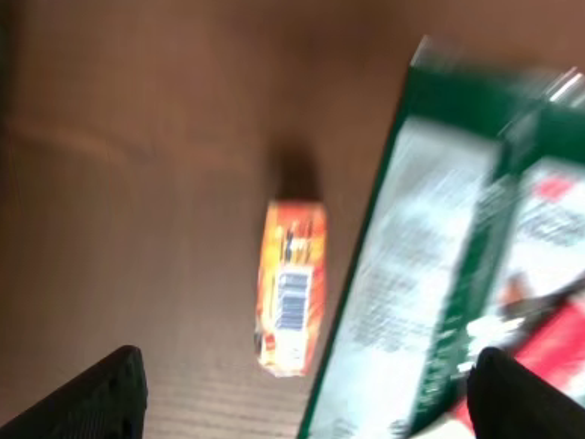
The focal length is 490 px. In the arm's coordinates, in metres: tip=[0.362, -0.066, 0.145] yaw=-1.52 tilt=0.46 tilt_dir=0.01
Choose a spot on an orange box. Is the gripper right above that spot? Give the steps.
Orange box: at (290, 303)
Going straight down, the gripper lands at: (293, 280)
Gap right in the picture ≈ -0.002 m
Gap up in the picture ≈ -0.010 m
Picture right, in the arm's axes = (cos(yaw), sin(yaw)) = (cos(-1.52), sin(-1.52)) = (0.051, -0.999)
Picture up, in the arm's axes = (-sin(yaw), cos(yaw)) = (0.999, 0.051)
Move = gap right · picture right + gap up · picture up = -0.002 · (0.051, -0.999) + (-0.010) · (0.999, 0.051) = (-0.010, 0.001) m
Target = tip + move = (0.362, -0.066) + (-0.010, 0.001) = (0.352, -0.065) m
Length of the move = √((-0.010)² + 0.001²) = 0.010 m
Lined up (within 0.02 m)? 0.010 < 0.02, so yes
